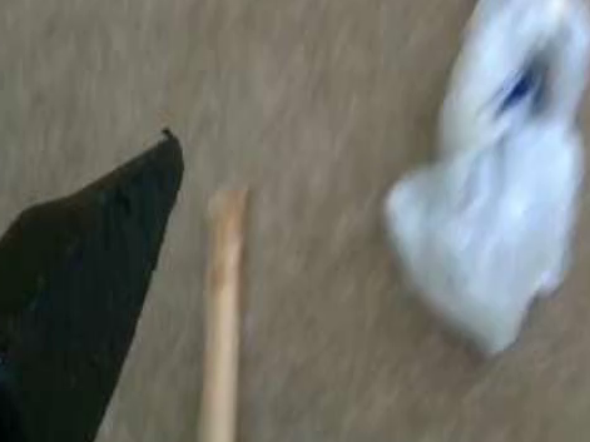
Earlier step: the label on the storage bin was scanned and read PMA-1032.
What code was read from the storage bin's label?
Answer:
The storage bin's label read PMA-1032.
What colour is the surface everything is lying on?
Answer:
Greyish brown
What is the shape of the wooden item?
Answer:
Long, thin and straight
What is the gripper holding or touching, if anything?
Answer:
The gripper does not appear to be holding anything.
Of the spot at (x=271, y=278) and the white-and-blue wad at (x=501, y=192), which lies nearer to the camera?
Answer:
The white-and-blue wad at (x=501, y=192)
Depth to the spot at (x=365, y=187), please. [cm] No need to be exact.
Answer:
Approximately 25 cm
Could you estimate how far the spot at (x=216, y=137) is from the camera? [cm] No need to be exact.
Answer:
Approximately 28 cm
